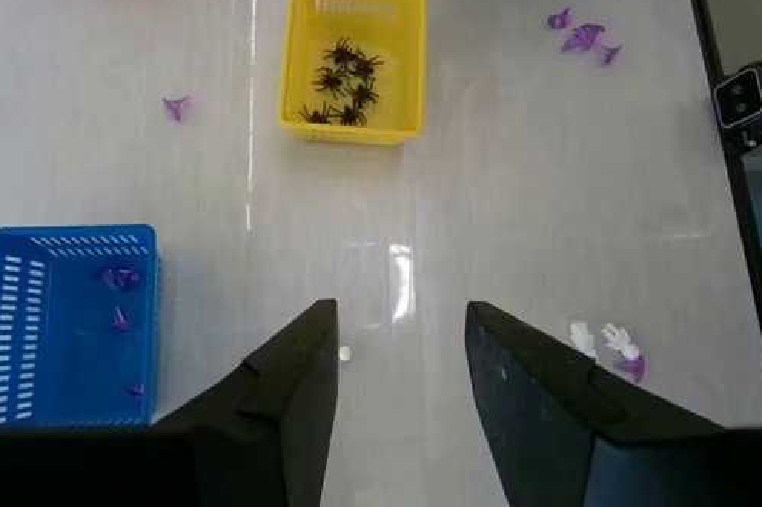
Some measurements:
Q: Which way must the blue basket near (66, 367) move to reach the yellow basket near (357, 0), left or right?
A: right
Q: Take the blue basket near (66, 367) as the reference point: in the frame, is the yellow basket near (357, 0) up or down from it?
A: up
